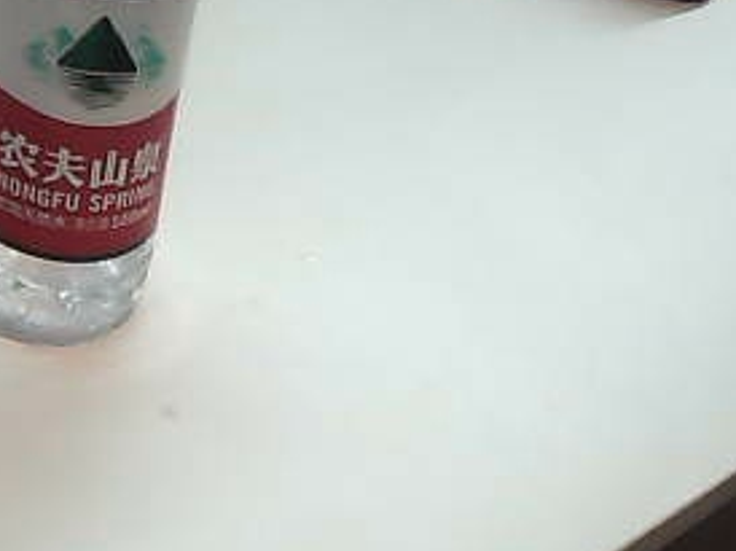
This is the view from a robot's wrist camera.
Q1. How far is it from the spot at pixel (377, 68) over to the spot at pixel (707, 189)?
[a] 7.5 cm
[b] 16.1 cm
A1. b

Q2. Please report the distance between the lens and the spot at pixel (358, 178).
[a] 16.0 cm
[b] 51.3 cm
[c] 28.7 cm
A2. b

Q3. What's the distance from my viewpoint to the spot at pixel (28, 466)?
[a] 3.5 cm
[b] 35.0 cm
[c] 7.5 cm
[d] 16.2 cm
A3. b

Q4. I need the actual distance from the spot at pixel (358, 178) to the spot at pixel (535, 229), not the on-screen one.
[a] 14.9 cm
[b] 7.6 cm
A4. b

Q5. Quick sanity check: the spot at pixel (535, 229) more than 100 cm out from the camera?
[a] No
[b] Yes
A5. a

Q6. How far is the spot at pixel (377, 68) from where the picture was taken?
[a] 189.0 cm
[b] 58.9 cm
[c] 105.5 cm
[d] 338.6 cm
A6. b

Q7. I'd like the distance from the camera to the spot at pixel (436, 181).
[a] 33.6 cm
[b] 52.6 cm
[c] 21.4 cm
A7. b

